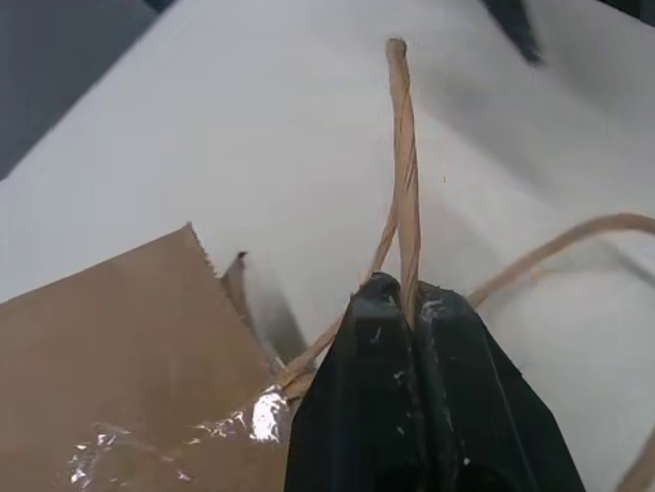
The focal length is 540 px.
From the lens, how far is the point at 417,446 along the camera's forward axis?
0.059m

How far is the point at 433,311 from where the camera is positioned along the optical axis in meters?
0.078

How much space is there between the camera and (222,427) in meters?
0.105

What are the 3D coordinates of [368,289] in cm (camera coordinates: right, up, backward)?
(0.7, -0.7, -8.6)

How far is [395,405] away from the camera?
0.063 metres

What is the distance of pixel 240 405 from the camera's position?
108 mm

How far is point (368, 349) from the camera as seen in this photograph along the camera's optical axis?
7.0 cm

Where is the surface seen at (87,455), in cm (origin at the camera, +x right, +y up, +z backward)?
(-4.7, -4.2, -10.8)

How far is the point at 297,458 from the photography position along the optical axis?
0.203ft

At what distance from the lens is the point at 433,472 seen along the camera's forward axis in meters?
0.060

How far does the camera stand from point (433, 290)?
0.279 feet
